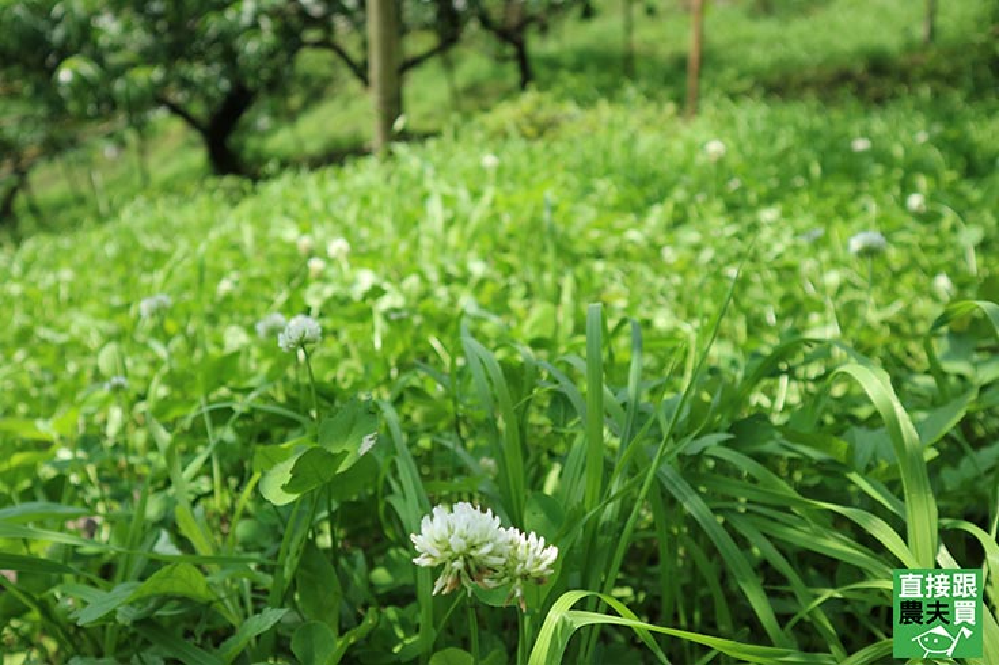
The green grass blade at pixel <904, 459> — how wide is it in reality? 0.7 cm.
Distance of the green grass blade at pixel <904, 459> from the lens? 38.1 cm.
